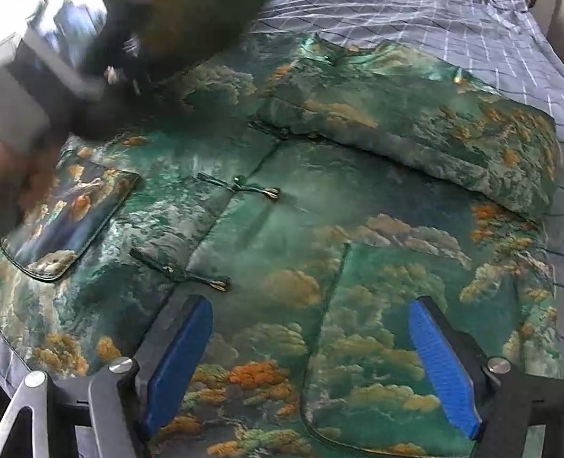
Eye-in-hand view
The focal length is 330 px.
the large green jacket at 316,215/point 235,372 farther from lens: The large green jacket at 316,215.
